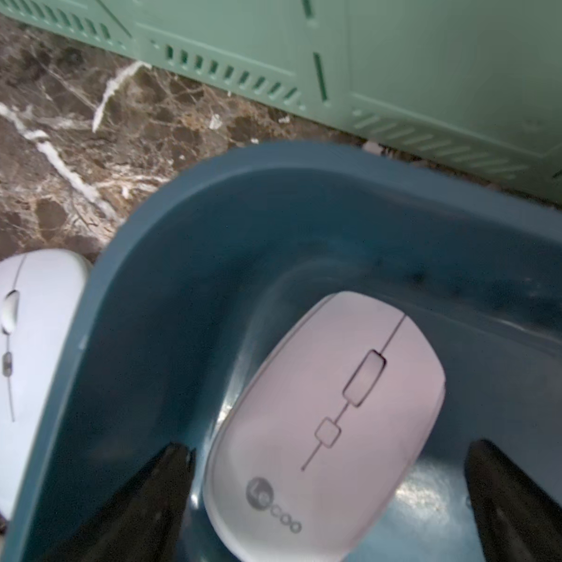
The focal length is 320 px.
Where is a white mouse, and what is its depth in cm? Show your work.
Position in the image: (329, 424)
Opposite edges: (247, 386), (397, 486)
Span in pixels = sqrt((397 - 247)^2 + (486 - 386)^2) = 180 px
Physical span ≈ 5.6 cm
Depth = focal length * physical span / span in pixels = 320 * 5.6 / 180 = 10.0 cm
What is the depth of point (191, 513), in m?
0.116
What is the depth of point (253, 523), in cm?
9.7
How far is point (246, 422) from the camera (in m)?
0.101
